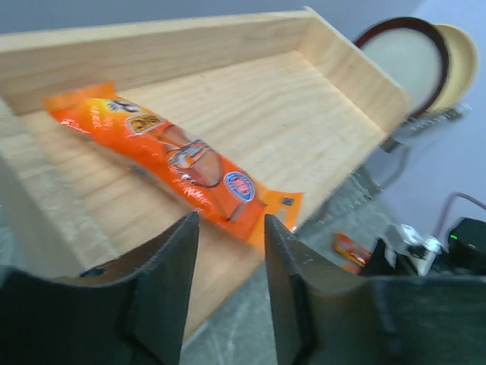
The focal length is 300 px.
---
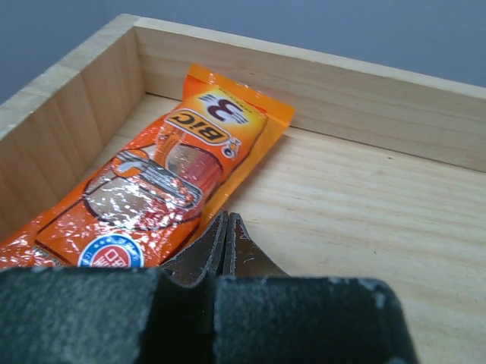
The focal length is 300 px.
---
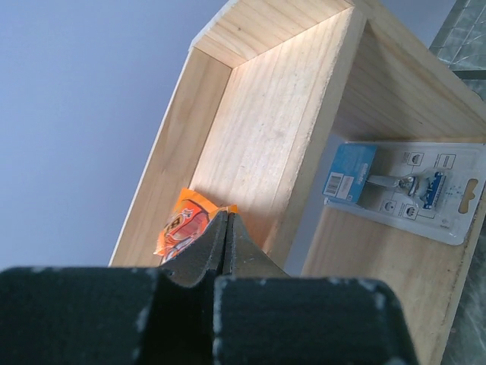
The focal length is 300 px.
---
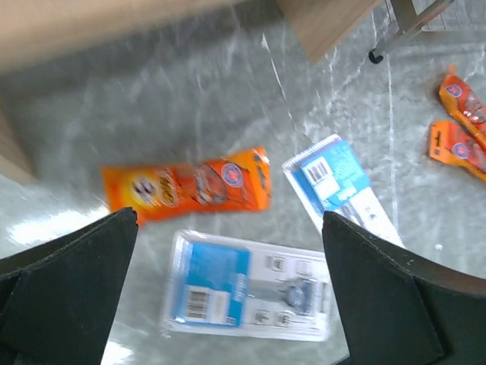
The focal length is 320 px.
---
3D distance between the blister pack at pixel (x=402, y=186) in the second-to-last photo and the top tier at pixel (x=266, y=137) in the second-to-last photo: 19.9 cm.
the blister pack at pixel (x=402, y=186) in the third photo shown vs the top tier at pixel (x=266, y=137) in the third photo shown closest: The top tier.
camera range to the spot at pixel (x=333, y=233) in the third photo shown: 41.8 cm.
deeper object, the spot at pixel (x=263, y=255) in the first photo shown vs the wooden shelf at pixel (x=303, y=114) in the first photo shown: The wooden shelf at pixel (x=303, y=114) in the first photo shown.
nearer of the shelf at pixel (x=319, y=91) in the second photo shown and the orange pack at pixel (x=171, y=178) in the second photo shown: The orange pack.
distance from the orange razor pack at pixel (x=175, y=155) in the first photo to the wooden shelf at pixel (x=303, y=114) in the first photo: 19.6 cm.
